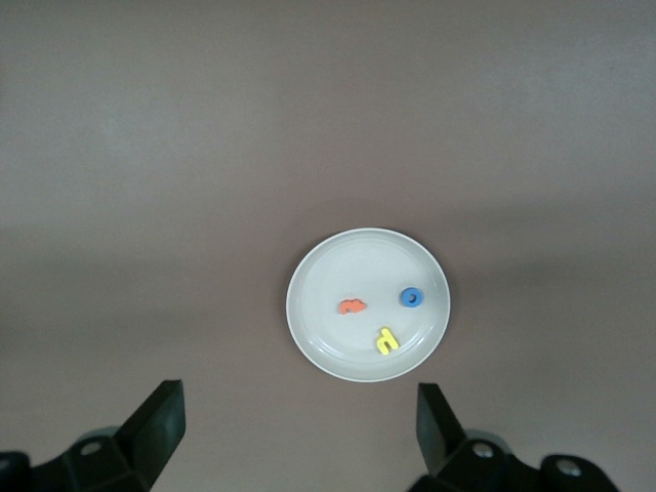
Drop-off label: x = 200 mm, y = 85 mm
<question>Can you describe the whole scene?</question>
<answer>A round, pale plate sits on a plain greyish-brown surface, holding three small pieces coloured orange, blue and yellow. Two black gripper fingers reach in from the bottom corners of the view. The rest of the surface is empty, apart from some soft shadows.</answer>
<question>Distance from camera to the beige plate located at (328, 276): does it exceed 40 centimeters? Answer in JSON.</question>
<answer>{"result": true}</answer>
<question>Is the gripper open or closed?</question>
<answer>The gripper is open, with its two dark fingers spread wide apart.</answer>
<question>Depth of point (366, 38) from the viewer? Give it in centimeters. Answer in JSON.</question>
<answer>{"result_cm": 43.3}</answer>
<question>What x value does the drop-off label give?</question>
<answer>The drop-off label gives an x value of 200 mm.</answer>
